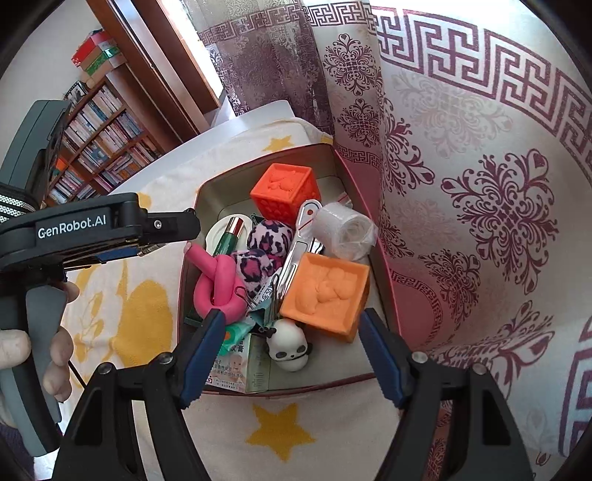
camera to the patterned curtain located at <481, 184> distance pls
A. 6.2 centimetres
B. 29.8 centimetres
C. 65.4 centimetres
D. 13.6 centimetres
D. 13.6 centimetres
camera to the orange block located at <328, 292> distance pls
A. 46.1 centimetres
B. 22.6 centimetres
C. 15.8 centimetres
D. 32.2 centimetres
C. 15.8 centimetres
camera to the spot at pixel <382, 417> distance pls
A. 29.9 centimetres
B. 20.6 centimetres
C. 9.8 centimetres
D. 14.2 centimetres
D. 14.2 centimetres
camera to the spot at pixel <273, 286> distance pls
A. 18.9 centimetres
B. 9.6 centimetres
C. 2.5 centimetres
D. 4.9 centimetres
A. 18.9 centimetres
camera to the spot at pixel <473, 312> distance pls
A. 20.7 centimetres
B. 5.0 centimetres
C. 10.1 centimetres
A. 20.7 centimetres
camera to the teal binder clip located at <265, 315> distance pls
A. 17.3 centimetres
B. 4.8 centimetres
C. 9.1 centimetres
A. 17.3 centimetres
